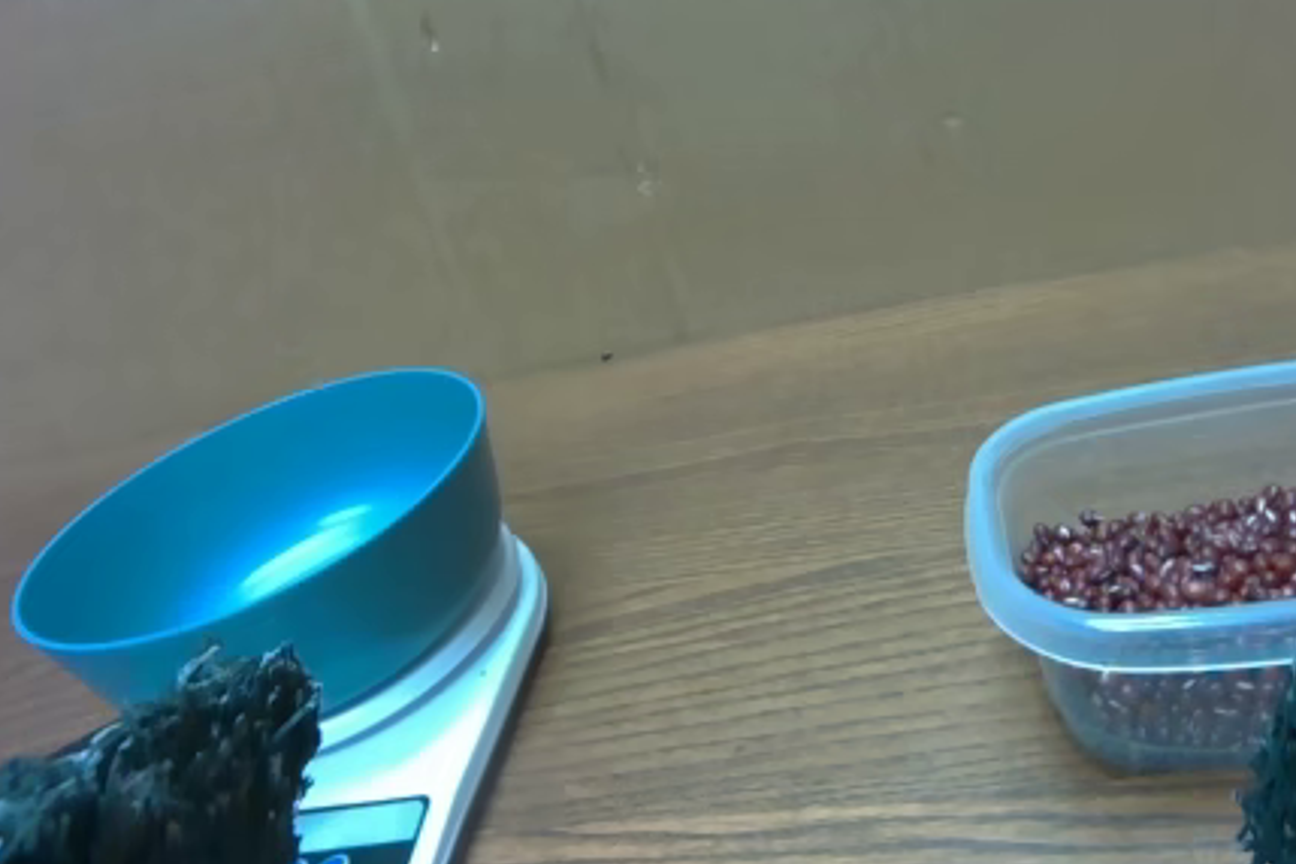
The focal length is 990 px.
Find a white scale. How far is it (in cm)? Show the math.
Pixel: (415, 741)
Opposite edges: (364, 700), (494, 755)
Apparent size = sqrt((494 - 364)^2 + (755 - 700)^2) = 141 px
Real size: about 5.0 cm
Distance = focal length * real size / apparent size = 990 * 5.0 / 141 = 35.1 cm
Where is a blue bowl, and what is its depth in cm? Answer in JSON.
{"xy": [300, 533], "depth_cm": 43.2}
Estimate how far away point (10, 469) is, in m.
0.741
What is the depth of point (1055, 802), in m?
0.286
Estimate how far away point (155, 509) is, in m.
0.399
